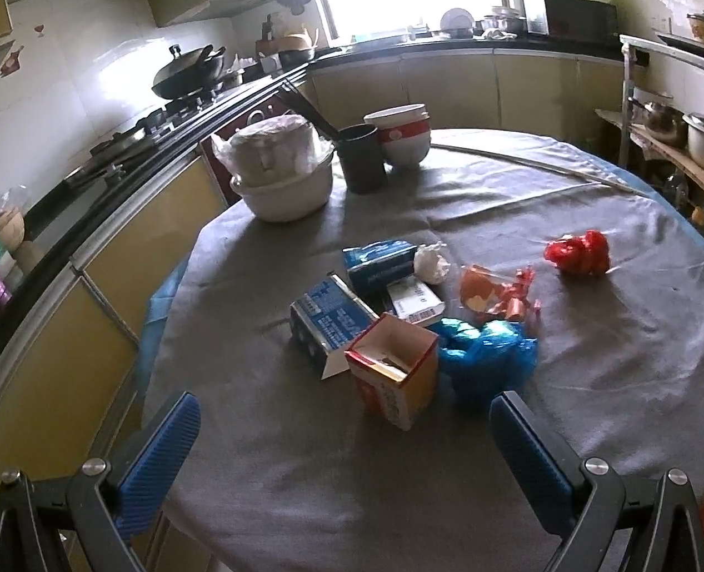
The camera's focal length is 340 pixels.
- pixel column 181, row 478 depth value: 10.1 inches
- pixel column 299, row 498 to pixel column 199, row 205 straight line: 26.7 inches
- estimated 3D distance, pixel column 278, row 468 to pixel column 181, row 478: 4.0 inches
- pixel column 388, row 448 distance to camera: 10.0 inches
